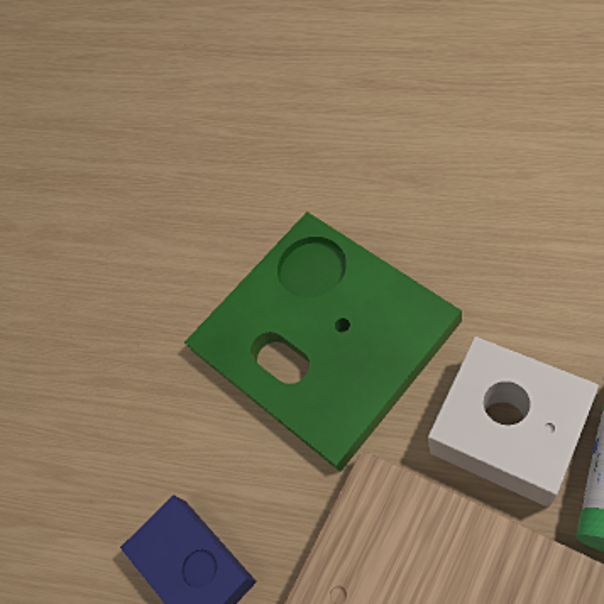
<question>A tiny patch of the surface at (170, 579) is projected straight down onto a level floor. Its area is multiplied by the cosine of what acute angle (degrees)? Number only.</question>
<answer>0</answer>
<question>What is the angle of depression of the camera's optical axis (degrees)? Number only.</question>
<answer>60</answer>
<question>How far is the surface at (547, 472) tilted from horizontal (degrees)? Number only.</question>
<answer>0</answer>
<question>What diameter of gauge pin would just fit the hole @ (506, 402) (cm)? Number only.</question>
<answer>3</answer>
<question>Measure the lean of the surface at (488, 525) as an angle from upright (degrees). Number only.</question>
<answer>90</answer>
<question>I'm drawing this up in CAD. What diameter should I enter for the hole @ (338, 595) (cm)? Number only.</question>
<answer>1</answer>
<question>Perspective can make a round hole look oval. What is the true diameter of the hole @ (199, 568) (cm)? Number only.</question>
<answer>2</answer>
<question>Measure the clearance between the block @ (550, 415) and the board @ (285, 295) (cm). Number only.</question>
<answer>2</answer>
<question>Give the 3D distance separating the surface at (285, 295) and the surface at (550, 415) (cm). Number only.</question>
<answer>20</answer>
